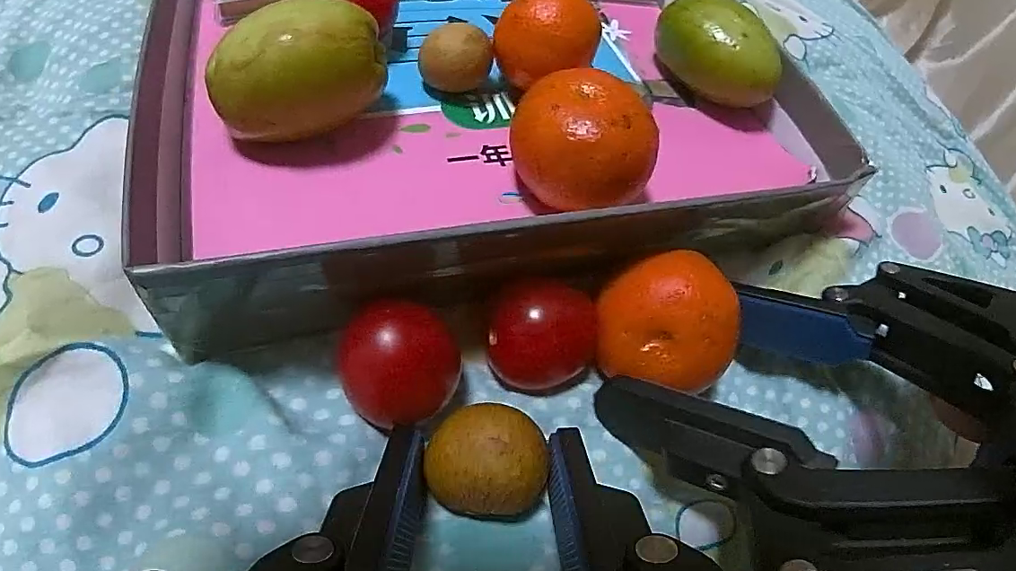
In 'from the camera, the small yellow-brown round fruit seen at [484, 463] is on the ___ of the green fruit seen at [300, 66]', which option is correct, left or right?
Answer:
right
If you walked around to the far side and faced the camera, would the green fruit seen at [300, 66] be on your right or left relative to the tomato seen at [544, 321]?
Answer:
right
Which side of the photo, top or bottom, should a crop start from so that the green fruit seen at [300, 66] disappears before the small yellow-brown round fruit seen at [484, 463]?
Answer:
top
